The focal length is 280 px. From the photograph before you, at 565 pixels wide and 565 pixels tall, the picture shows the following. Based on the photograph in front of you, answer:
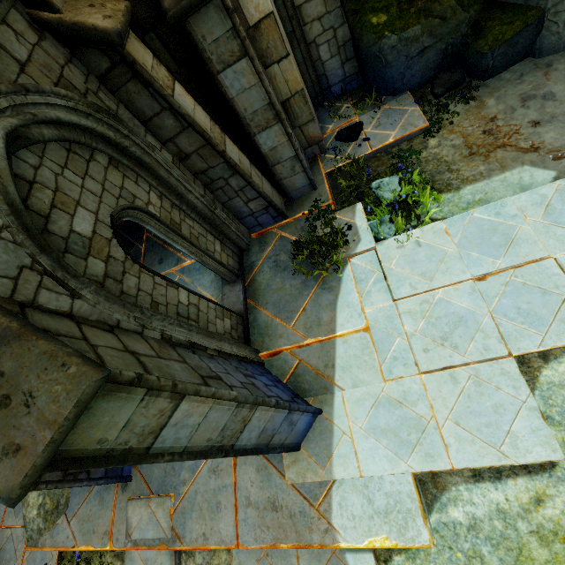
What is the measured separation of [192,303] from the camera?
4.32 m

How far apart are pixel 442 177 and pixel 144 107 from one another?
16.7 ft

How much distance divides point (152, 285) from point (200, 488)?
3.65 m

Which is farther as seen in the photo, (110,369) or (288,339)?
(288,339)

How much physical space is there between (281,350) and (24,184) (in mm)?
4056

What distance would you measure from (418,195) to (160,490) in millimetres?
7157

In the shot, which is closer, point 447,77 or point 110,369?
point 110,369

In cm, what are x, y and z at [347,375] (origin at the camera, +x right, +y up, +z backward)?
(103, -147, -447)

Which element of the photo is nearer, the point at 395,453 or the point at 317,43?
the point at 395,453

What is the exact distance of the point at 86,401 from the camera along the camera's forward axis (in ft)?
5.29

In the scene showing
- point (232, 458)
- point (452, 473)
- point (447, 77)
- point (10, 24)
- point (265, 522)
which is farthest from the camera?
point (447, 77)

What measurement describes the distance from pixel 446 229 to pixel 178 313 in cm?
443

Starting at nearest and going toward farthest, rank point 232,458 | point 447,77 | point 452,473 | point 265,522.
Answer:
point 452,473 → point 265,522 → point 232,458 → point 447,77

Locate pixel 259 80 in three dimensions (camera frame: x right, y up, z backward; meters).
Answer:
(-0.35, 3.15, -4.41)

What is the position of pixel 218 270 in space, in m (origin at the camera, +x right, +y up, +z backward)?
(-1.25, 0.23, -5.50)

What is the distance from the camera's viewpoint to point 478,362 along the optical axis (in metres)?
3.82

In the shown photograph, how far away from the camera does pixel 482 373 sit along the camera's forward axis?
3.77 meters

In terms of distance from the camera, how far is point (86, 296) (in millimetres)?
2578

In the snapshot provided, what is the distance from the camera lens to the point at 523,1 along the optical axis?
486 centimetres

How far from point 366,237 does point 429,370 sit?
2473mm

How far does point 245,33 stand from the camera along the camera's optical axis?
4359 millimetres

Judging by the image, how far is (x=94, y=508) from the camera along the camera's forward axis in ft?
18.3

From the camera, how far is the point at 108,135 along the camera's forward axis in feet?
11.6
